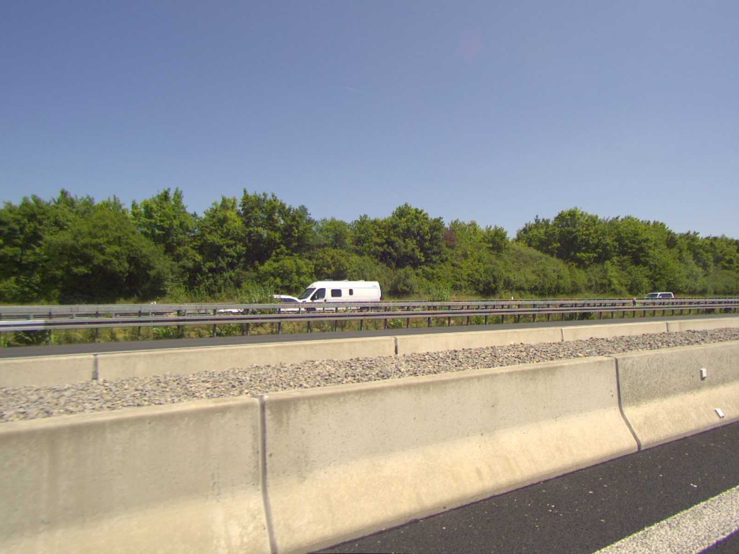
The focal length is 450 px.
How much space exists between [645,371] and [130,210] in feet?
178

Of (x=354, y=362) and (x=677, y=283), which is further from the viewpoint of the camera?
(x=677, y=283)

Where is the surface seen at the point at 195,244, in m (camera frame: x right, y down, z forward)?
(-18.96, -3.34, 49.12)

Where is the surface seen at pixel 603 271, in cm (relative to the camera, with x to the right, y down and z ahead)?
(3543, -85, 6971)

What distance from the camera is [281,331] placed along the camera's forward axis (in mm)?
17481

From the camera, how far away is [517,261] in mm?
65921

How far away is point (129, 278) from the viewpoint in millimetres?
46019

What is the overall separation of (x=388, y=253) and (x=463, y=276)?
10.2m

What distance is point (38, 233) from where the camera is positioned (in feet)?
141

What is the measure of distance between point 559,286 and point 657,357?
64.5 metres

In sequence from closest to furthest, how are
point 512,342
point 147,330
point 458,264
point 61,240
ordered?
point 512,342 < point 147,330 < point 61,240 < point 458,264

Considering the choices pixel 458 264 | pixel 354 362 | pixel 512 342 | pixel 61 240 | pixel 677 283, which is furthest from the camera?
pixel 677 283

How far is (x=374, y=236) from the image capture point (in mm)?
57212

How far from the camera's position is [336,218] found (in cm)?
6115

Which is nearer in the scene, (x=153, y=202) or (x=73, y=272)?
(x=73, y=272)

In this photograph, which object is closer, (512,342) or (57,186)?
(512,342)

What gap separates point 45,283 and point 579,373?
4997cm

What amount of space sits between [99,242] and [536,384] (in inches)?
1837

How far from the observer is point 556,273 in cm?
6431

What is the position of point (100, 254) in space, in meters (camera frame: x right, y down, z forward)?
(-25.15, -2.02, 42.01)

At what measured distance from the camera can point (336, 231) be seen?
5577 centimetres

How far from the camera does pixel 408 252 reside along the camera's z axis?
58346 millimetres

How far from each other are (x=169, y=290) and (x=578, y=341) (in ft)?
148
